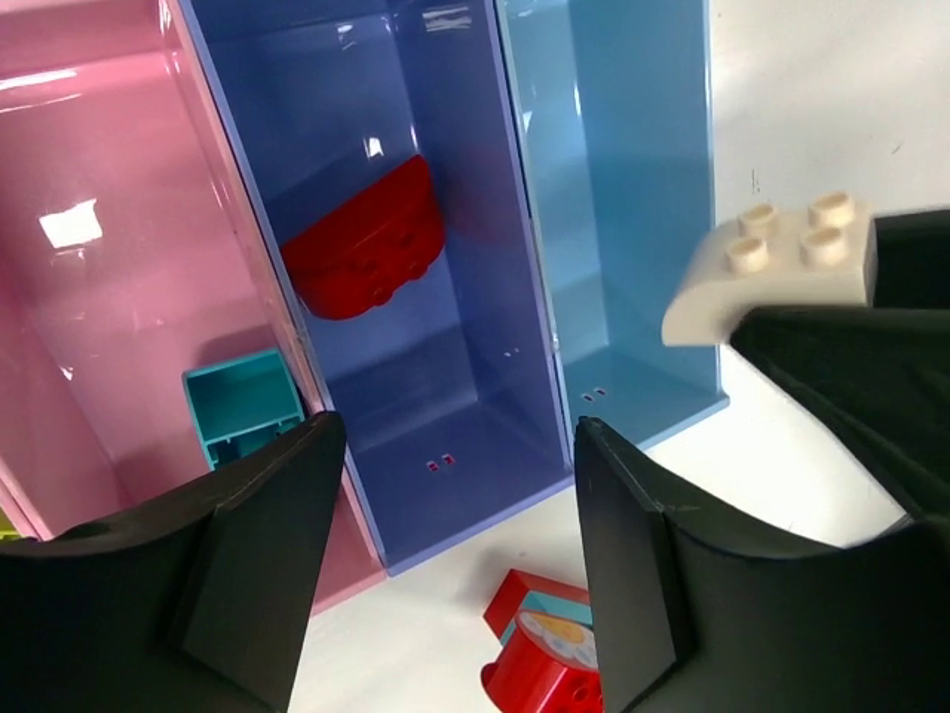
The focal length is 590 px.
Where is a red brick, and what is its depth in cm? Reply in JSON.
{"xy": [359, 245], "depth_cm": 19.2}
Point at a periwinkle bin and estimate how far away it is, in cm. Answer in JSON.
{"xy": [446, 431], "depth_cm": 24.9}
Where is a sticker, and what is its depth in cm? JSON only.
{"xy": [561, 630], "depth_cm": 26.7}
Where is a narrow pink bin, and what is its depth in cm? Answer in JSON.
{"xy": [134, 312], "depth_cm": 19.5}
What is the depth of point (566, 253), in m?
0.265
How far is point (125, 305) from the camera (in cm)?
19.3
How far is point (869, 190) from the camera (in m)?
0.349
